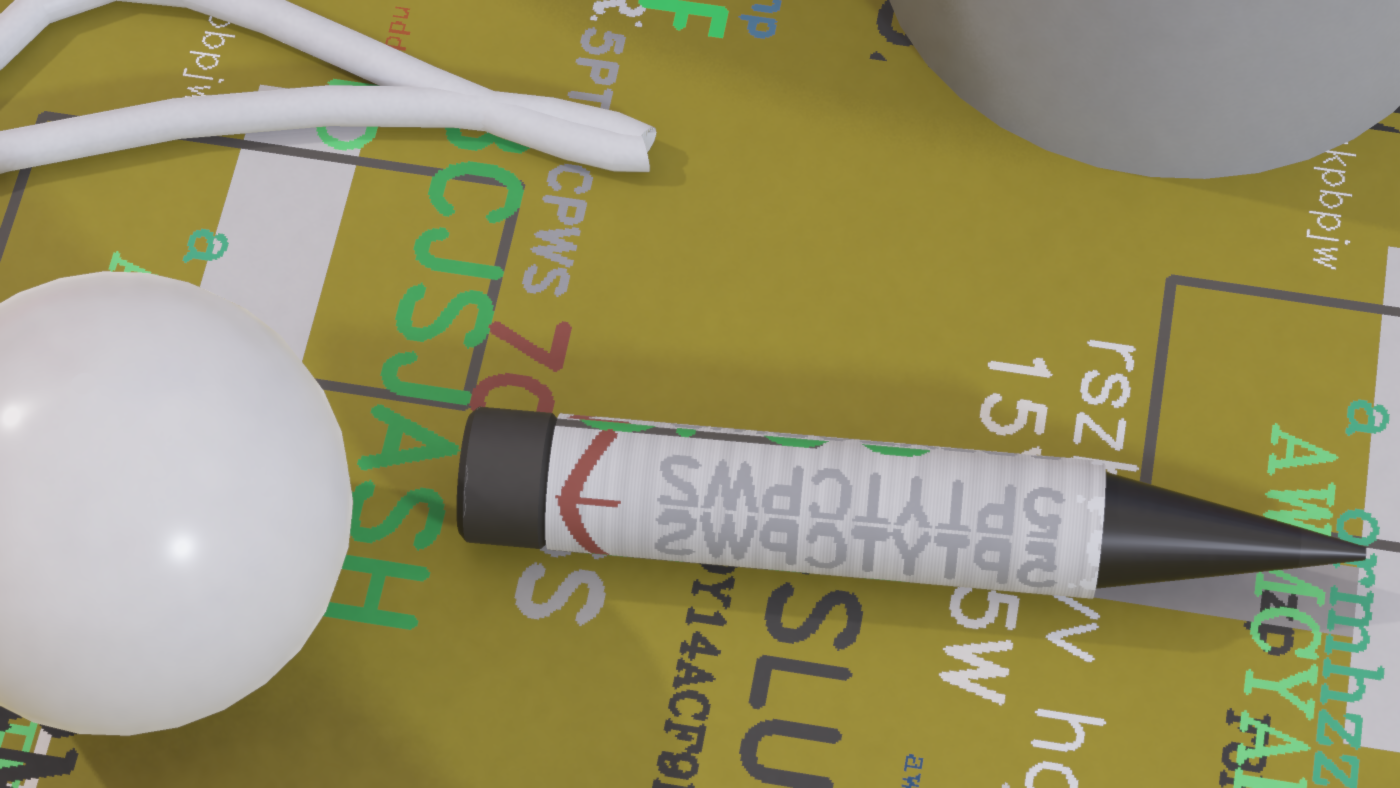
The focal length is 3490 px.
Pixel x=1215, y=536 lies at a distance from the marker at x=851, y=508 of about 46 millimetres.
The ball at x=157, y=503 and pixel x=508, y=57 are 119 millimetres apart.
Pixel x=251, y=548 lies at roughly 408 millimetres from the camera.
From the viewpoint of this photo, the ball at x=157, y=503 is 402 millimetres away.
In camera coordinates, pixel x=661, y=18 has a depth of 502 millimetres.
